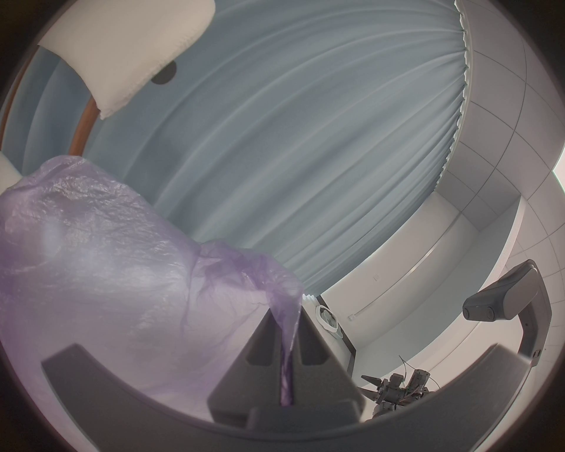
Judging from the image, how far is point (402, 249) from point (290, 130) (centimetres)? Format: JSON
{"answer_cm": 230.9}
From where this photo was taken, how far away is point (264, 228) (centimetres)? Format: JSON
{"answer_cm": 57.2}
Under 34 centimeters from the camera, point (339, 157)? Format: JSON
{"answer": false}
